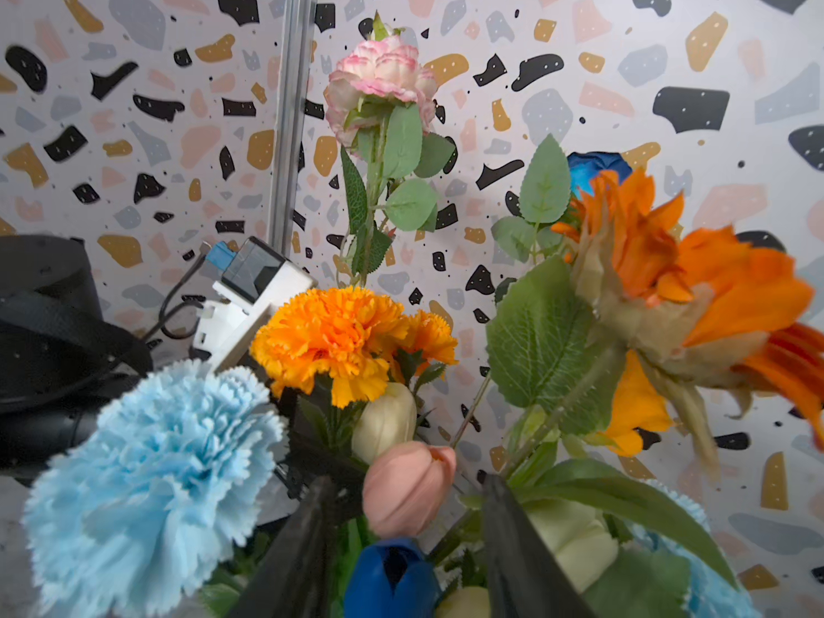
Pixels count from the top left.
How far am I from the pale blue carnation at 140,508, measured at the fingertips? Use cm.
roughly 7.6 cm
